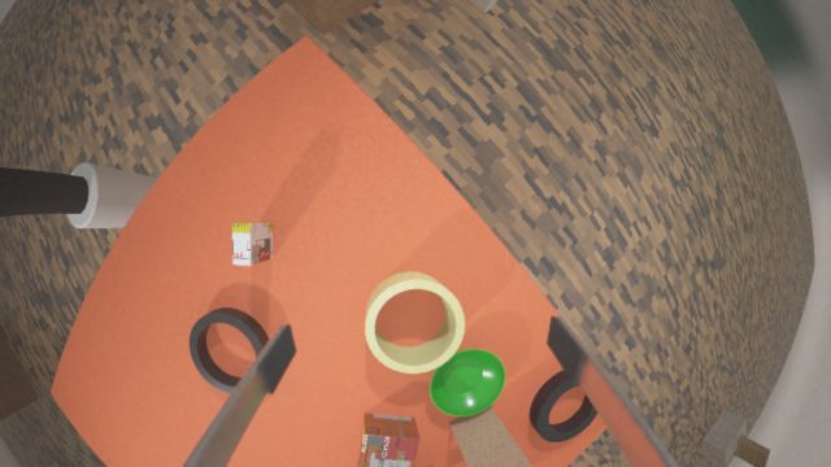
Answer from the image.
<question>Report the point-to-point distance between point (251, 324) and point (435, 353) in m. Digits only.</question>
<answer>0.193</answer>
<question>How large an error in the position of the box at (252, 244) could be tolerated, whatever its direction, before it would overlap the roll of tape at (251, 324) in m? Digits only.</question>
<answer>0.064</answer>
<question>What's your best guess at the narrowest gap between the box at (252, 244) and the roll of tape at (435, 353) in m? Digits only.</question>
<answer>0.111</answer>
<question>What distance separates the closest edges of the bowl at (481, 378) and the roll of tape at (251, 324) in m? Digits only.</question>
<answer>0.173</answer>
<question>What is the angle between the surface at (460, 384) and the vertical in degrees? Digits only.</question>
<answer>90</answer>
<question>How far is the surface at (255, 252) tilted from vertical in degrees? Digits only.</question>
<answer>2</answer>
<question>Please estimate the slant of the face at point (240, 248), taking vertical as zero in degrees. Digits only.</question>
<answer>90</answer>
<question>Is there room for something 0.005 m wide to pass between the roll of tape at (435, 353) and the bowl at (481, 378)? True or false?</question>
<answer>True.</answer>
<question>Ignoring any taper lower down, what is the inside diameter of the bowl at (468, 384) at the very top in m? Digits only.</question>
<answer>0.083</answer>
